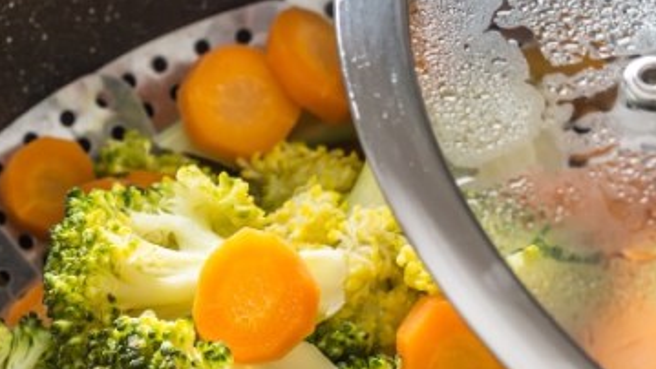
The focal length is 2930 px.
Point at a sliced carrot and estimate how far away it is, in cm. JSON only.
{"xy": [256, 296], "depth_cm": 58.1}
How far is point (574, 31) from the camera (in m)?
0.533
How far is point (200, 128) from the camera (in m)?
0.653
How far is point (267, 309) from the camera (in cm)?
58.0
